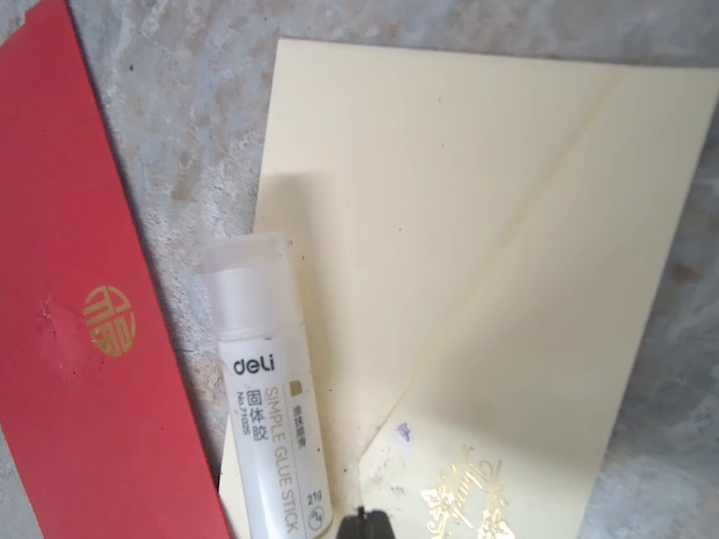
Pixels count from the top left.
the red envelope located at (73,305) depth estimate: 17.1cm.
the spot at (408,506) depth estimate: 12.7cm.
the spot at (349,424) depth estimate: 13.2cm.
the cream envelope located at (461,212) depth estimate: 11.5cm.
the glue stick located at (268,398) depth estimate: 12.3cm.
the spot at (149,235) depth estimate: 15.8cm.
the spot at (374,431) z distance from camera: 12.9cm.
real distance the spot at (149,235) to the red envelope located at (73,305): 4.7cm.
